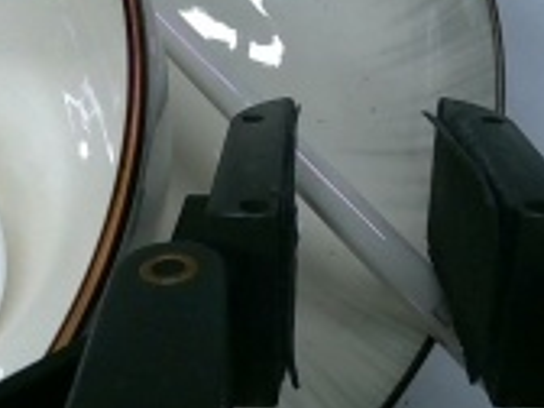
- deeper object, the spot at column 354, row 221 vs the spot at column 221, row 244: The spot at column 354, row 221.
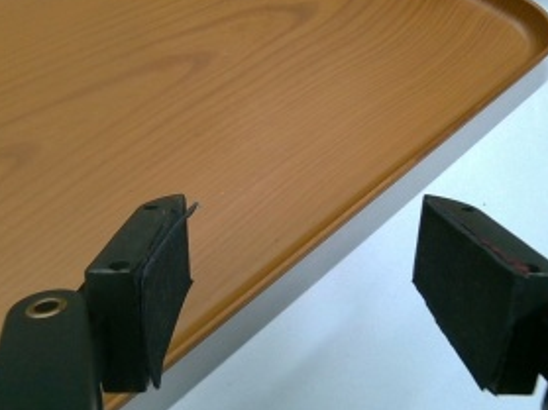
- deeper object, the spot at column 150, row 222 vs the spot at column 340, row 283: The spot at column 340, row 283.
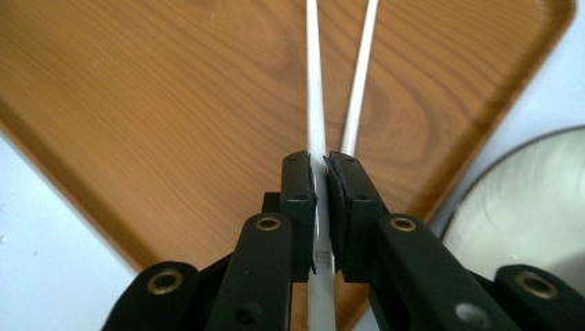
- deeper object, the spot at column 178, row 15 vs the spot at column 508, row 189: The spot at column 178, row 15.
